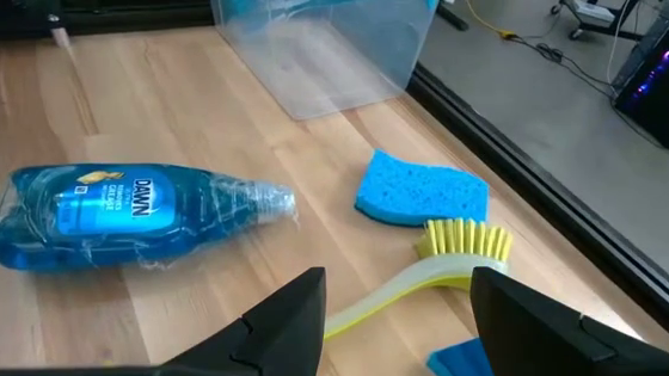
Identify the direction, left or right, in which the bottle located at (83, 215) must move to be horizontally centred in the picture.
right
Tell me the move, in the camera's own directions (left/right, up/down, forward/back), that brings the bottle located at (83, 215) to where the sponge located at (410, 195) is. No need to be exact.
196 mm to the right, 17 mm up, 96 mm forward
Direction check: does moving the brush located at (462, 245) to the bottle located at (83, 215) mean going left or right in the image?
left
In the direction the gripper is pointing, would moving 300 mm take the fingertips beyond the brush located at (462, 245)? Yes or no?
yes
